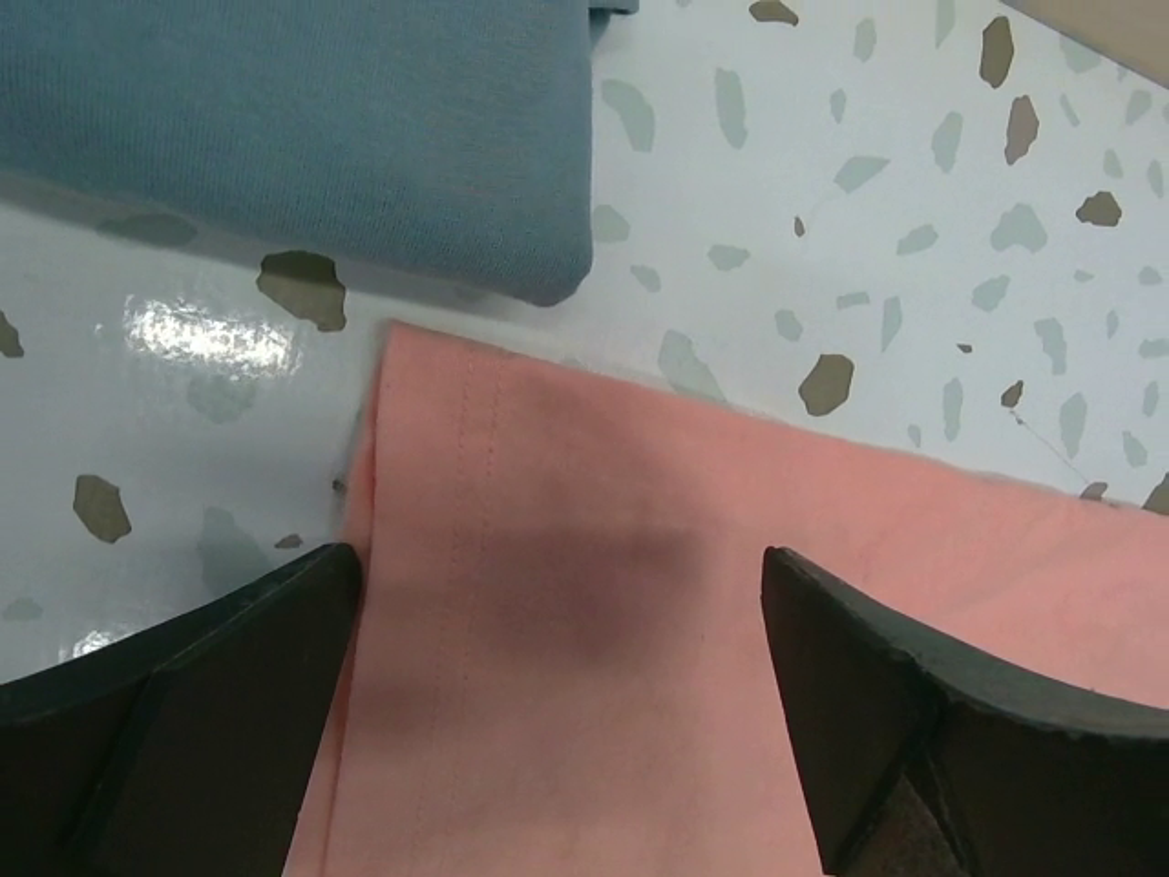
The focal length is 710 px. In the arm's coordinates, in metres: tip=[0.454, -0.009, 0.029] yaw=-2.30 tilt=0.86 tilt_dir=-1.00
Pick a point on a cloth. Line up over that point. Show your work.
Cloth: at (558, 707)
Where the gripper would land: (537, 548)
Error right in the image: about 0.006 m
Error up in the image: about -0.038 m
Image right, in the arm's axes = (cos(yaw), sin(yaw)) = (cos(-2.30), sin(-2.30)) = (-0.666, -0.746)
Image up, in the arm's axes = (-sin(yaw), cos(yaw)) = (0.746, -0.666)
Move = error right * image right + error up * image up = 0.006 * (-0.666, -0.746) + (-0.038) * (0.746, -0.666) = (-0.032, 0.021) m
New position = tip + move = (0.454, -0.009) + (-0.032, 0.021) = (0.422, 0.012) m
Distance to move = sqrt((-0.032)^2 + 0.021^2) = 0.038 m
Lined up before moving (within 0.02 m)? 0.038 >= 0.02, so no
